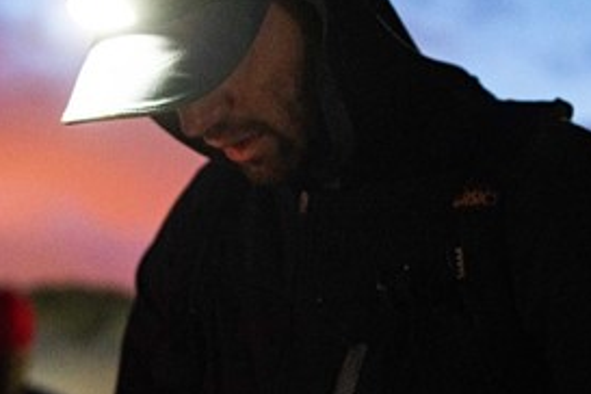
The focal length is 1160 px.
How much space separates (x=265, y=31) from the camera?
1945mm

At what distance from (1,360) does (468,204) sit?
395cm

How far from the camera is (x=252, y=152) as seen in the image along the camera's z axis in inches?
77.2

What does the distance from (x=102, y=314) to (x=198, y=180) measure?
70.3 ft

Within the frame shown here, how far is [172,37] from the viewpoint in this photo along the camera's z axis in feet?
6.23

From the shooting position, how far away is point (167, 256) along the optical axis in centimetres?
208

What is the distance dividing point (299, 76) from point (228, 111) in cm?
15

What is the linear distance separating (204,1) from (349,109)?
11.7 inches

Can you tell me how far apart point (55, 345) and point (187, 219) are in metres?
20.0

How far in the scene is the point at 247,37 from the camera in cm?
188

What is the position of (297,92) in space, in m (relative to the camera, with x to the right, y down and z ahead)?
(0.00, -0.18, 1.98)

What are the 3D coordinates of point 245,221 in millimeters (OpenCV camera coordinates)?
(-87, 43, 2066)

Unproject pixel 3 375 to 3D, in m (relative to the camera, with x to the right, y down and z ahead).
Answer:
(-1.27, 0.77, 5.30)

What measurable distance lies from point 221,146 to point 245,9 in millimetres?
235

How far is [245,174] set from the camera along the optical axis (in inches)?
80.6

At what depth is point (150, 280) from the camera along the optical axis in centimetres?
207

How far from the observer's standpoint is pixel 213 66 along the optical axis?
186 centimetres

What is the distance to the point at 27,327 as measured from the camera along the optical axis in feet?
17.7
